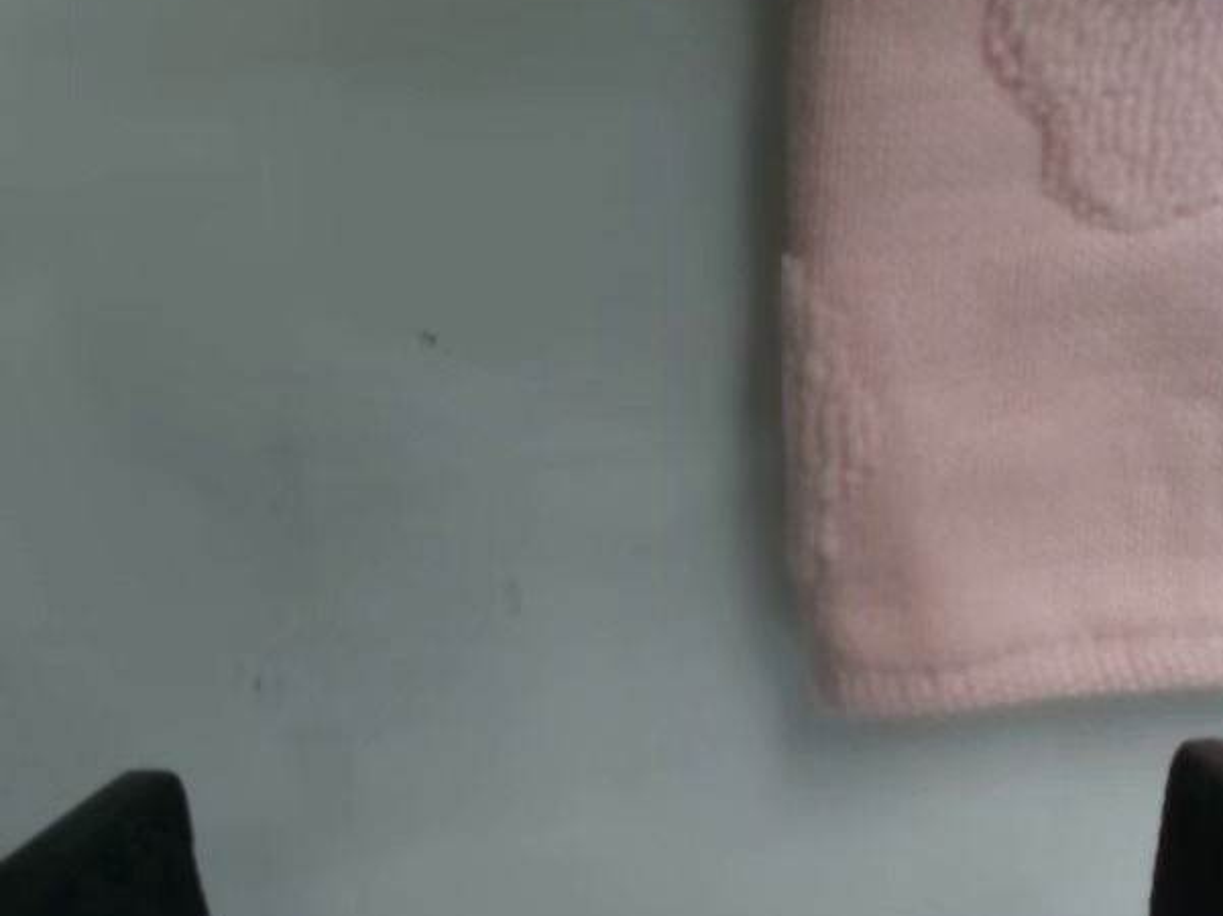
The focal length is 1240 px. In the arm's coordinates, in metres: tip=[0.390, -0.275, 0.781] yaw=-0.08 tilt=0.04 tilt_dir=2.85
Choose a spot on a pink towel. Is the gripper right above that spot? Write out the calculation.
Pink towel: at (1040, 416)
Going straight down, the gripper lands at: (678, 596)
Offset right in the picture ≈ 0.038 m
Offset up in the picture ≈ 0.027 m
Picture right, in the arm's axes = (cos(yaw), sin(yaw)) = (cos(-0.08), sin(-0.08)) = (0.997, -0.080)
Picture up, in the arm's axes = (-sin(yaw), cos(yaw)) = (0.080, 0.997)
Move = offset right · picture right + offset up · picture up = 0.038 · (0.997, -0.080) + 0.027 · (0.080, 0.997) = (0.040, 0.024) m
New position = tip + move = (0.390, -0.275) + (0.040, 0.024) = (0.430, -0.251) m
Distance to move = √(0.040² + 0.024²) = 0.047 m
Lined up (within 0.02 m)? 0.047 ≥ 0.02, so no
